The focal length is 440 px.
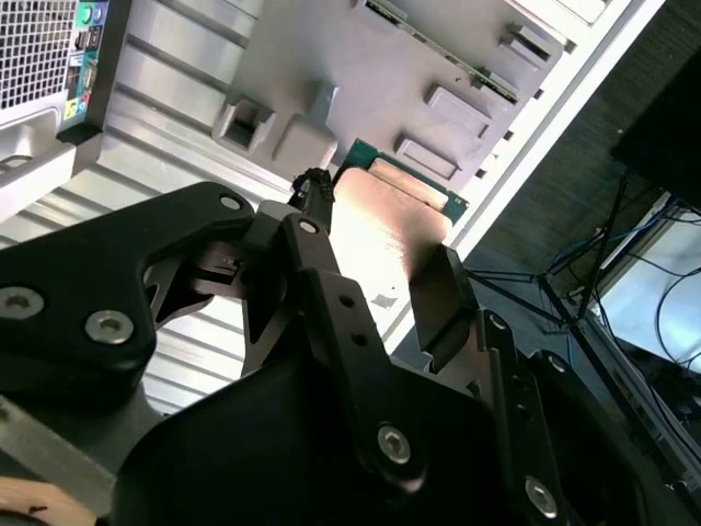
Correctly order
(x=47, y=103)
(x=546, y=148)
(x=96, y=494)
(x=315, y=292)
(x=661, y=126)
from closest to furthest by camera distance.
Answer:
(x=96, y=494), (x=315, y=292), (x=47, y=103), (x=546, y=148), (x=661, y=126)

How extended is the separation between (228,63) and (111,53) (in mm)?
85

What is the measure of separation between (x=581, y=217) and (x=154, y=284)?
145.7cm

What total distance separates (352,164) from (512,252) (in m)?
1.358

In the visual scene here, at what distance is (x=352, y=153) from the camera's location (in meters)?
0.140

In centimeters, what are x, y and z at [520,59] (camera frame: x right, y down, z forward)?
(13.4, -15.6, 33.6)

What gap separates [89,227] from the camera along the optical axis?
0.080 meters

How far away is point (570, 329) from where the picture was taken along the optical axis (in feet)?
3.611

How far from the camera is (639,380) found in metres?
1.111

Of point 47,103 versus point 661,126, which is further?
point 661,126

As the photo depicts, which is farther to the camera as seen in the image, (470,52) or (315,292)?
(470,52)

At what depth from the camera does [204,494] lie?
0.176 feet

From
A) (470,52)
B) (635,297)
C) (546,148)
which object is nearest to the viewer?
(470,52)

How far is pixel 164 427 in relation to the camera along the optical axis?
6.0 cm

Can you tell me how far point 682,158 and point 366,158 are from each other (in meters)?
1.182

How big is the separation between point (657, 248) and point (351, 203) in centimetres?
141.4

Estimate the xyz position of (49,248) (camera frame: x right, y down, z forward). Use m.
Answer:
(-0.050, -0.002, 0.072)

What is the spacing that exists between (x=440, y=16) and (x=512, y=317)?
1.382 meters

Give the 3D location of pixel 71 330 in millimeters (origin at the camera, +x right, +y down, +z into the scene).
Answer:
(-40, 10, 62)

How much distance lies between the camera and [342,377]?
2.81 inches

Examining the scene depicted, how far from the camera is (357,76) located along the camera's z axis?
0.345 m

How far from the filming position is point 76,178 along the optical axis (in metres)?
0.394

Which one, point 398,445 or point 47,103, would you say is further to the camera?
point 47,103
